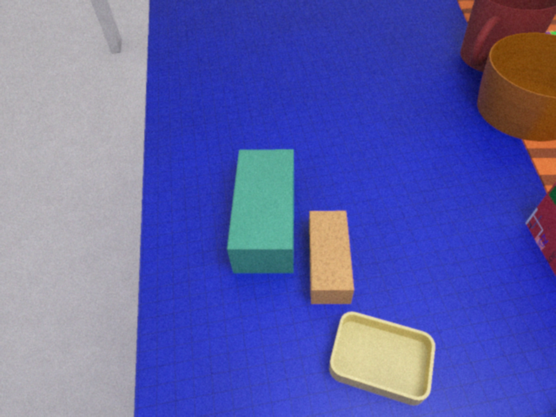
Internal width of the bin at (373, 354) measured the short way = 1.9 in
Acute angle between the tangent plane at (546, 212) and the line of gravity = 0°
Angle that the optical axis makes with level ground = 52°
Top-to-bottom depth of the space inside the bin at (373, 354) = 0.6 in
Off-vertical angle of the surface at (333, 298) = 0°
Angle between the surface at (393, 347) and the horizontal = 0°
